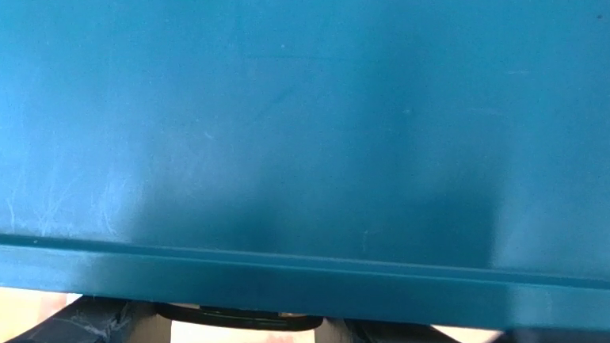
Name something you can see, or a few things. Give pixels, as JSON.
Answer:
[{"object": "dark handle", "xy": [236, 319]}]

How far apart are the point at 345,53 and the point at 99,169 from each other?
1.94 inches

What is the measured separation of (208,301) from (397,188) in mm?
39

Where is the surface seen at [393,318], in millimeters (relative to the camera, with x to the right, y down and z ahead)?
(15, 26, 89)

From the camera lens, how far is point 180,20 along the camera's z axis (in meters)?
0.090

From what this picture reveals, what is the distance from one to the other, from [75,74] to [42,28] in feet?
0.034

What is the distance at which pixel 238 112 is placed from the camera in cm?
9.2

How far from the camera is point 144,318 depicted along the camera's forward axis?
8.9 centimetres

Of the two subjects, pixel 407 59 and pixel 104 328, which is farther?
pixel 407 59

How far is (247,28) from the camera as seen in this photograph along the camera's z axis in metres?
0.092

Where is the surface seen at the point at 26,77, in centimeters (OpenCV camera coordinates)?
(-5.1, -1.7, 8.9)

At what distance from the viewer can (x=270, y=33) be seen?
0.092 m

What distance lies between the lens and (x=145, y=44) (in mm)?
90

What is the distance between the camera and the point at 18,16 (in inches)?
3.54

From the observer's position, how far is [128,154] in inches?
3.57

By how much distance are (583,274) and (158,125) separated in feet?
0.273

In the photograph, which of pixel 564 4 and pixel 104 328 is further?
pixel 564 4
